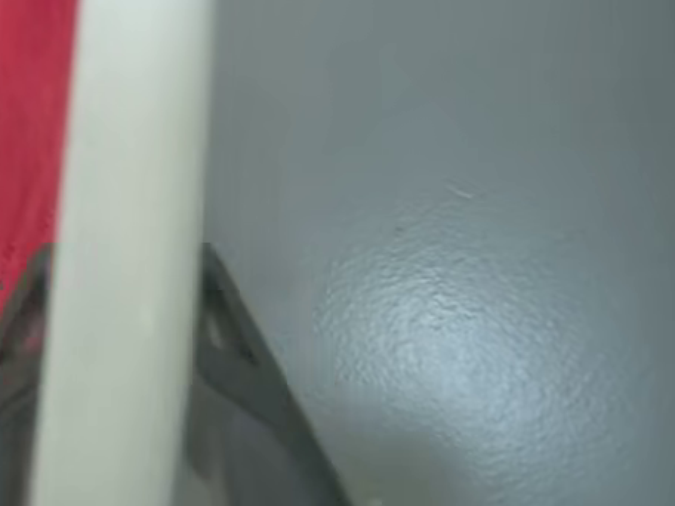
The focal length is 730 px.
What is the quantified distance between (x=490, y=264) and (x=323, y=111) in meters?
0.058

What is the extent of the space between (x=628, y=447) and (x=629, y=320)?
0.030 meters

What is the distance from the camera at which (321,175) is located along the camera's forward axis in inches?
8.16

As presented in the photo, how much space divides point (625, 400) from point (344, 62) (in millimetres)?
109

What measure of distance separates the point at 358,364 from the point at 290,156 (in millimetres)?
59

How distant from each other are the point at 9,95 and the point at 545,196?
13.9 centimetres

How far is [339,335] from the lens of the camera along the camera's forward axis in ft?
0.664

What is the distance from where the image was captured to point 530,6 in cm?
21.4

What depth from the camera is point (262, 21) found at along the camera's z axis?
0.211 m

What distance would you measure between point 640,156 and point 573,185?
17mm

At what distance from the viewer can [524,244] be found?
20.8cm

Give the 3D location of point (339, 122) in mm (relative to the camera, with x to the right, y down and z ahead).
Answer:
(1, -37, 209)

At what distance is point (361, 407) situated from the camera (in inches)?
7.92

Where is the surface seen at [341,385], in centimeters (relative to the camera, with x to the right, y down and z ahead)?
(0.0, 3.4, 20.1)

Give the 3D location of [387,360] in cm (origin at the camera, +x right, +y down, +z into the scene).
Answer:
(1.2, 2.7, 20.3)

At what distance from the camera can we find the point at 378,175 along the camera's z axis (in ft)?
0.683

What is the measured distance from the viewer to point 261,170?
8.14 inches

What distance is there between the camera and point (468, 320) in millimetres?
205
